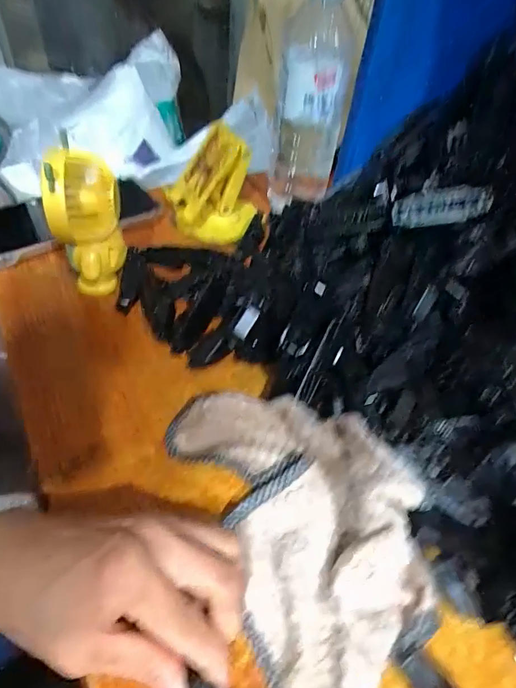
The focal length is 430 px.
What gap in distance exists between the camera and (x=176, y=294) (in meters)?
0.38

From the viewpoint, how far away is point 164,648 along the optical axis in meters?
0.19

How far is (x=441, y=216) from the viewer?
0.35 m

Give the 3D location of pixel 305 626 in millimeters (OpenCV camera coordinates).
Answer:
(23, 137, 205)

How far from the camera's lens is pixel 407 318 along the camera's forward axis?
0.31 m

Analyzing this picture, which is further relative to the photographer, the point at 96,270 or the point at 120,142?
the point at 120,142

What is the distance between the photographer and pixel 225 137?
0.42 metres

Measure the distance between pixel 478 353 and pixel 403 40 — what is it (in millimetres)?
269

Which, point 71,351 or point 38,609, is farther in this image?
point 71,351

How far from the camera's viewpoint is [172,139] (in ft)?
3.27

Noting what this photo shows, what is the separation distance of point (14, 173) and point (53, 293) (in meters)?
0.21

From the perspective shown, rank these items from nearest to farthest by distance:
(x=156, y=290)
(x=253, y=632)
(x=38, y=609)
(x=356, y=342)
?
(x=38, y=609)
(x=253, y=632)
(x=356, y=342)
(x=156, y=290)

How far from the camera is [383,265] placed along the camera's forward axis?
33.7 cm

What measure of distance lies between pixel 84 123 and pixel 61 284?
0.70 metres

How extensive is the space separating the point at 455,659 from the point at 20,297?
0.39 meters

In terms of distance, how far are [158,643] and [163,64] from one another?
45.72 inches

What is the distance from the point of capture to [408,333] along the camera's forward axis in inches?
11.87

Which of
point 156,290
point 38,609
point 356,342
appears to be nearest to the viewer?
point 38,609

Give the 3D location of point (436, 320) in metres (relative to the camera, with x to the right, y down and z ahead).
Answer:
(0.125, -0.016, 0.300)

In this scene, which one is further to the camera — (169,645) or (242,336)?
(242,336)

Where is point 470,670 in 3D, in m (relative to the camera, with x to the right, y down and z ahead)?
(0.108, 0.167, 0.213)

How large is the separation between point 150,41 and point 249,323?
0.99 meters

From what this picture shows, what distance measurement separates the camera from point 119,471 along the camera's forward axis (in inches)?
10.67
